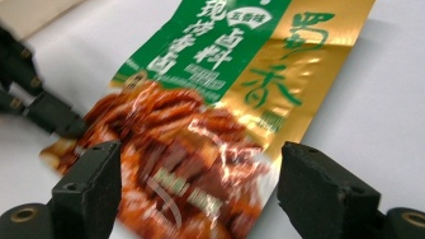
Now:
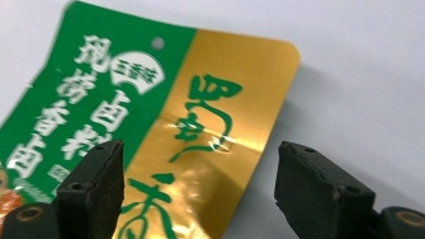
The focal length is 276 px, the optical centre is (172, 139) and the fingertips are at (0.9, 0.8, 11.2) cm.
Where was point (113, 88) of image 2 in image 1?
[230, 27]
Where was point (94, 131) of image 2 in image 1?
[218, 48]
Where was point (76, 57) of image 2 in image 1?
[198, 13]
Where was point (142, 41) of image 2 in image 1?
[253, 1]
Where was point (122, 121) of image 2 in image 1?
[239, 42]
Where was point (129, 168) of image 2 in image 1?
[249, 64]
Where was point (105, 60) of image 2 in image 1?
[222, 13]
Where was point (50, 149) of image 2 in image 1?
[182, 58]
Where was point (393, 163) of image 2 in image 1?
out of view
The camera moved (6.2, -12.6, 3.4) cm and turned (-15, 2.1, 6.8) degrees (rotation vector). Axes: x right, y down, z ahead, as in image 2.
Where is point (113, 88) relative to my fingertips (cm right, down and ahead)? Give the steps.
Match in image 1: (230, 27)
Lens distortion: small
With the camera's turn undone = (230, 27) rotated by (15, -2.1, -6.8) degrees = (208, -75)
Parallax in y = -75 - 88 = -163 px
Pixels from centre = -75 - 139 = -214 px
Depth = (focal length * move down - pixels from centre * move ahead) / parallax = (276 * (-12.6) - (-214) * 3.4) / (-163) = (-3477.6 - (-727.6)) / (-163) = -2750 / (-163) = 16.9 cm
Right of the camera = (x - centre x) * depth / focal length = (113 - 172) * 16.9 / 276 = -3.6 cm
Down from the camera = (y - centre y) * depth / focal length = (88 - 139) * 16.9 / 276 = -3.1 cm
From the fingertips = (right, down, depth) - fingertips = (-3.6, -3.1, 16.9) - (0.9, 0.8, 11.2) = (-4.5, -3.9, 5.7) cm
If I closed now, would that point be between the fingertips? no
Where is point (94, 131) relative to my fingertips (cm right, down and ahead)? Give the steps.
Match in image 1: (218, 48)
Lens distortion: small
With the camera's turn undone = (218, 48) rotated by (15, -2.1, -6.8) degrees = (196, -46)
Parallax in y = -46 - 131 = -177 px
Pixels from centre = -46 - 139 = -185 px
Depth = (focal length * move down - pixels from centre * move ahead) / parallax = (276 * (-12.6) - (-185) * 3.4) / (-177) = (-3477.6 - (-629)) / (-177) = -2848.6 / (-177) = 16.1 cm
Right of the camera = (x - centre x) * depth / focal length = (94 - 172) * 16.1 / 276 = -4.6 cm
Down from the camera = (y - centre y) * depth / focal length = (131 - 139) * 16.1 / 276 = -0.5 cm
From the fingertips = (right, down, depth) - fingertips = (-4.6, -0.5, 16.1) - (0.9, 0.8, 11.2) = (-5.5, -1.3, 4.9) cm
If I closed now, would that point be between the fingertips? no
